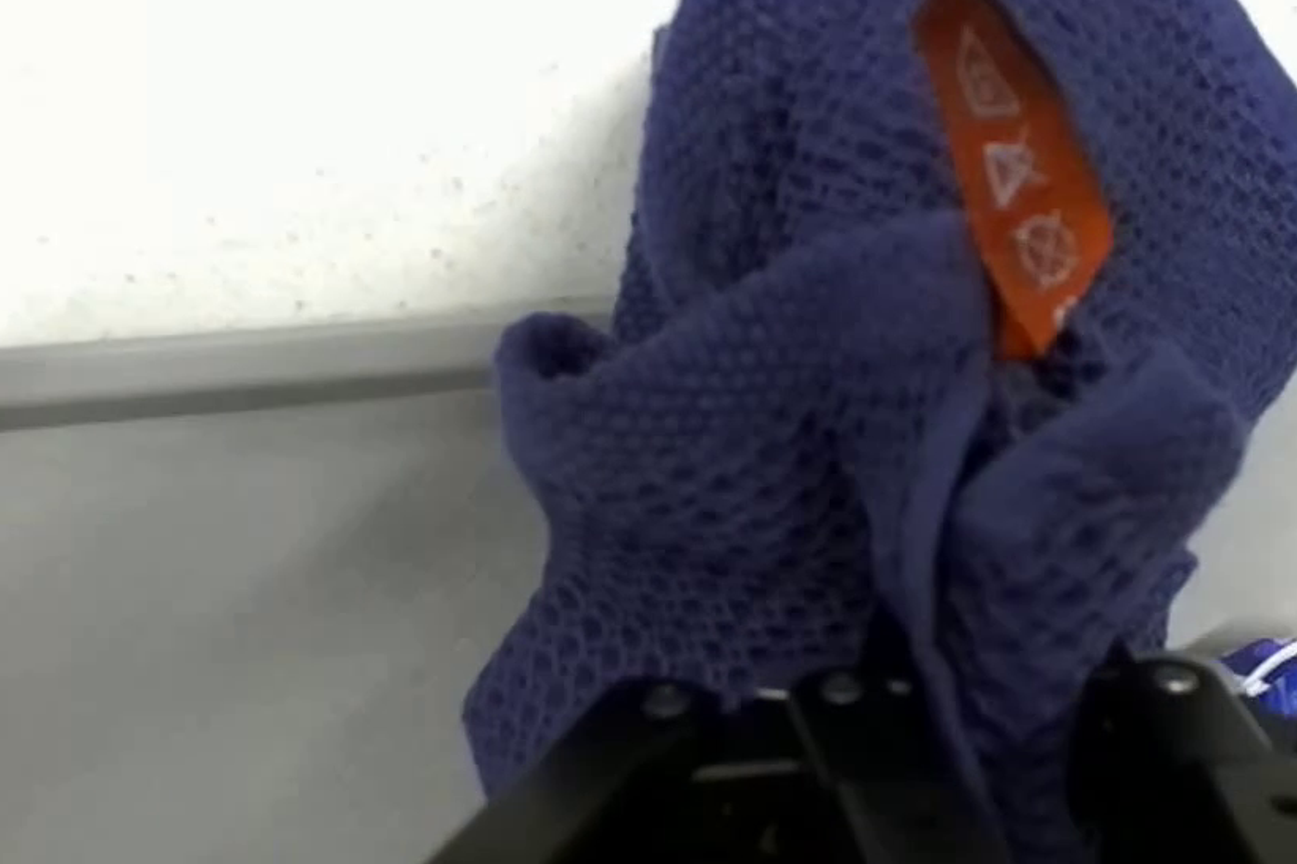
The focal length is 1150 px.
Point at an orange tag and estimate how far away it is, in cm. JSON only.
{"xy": [1038, 214], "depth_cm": 14.6}
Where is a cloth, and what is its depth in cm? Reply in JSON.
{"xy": [792, 458], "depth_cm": 14.4}
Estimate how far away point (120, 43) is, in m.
0.22
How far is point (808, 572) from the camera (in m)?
0.15
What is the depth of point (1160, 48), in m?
0.15
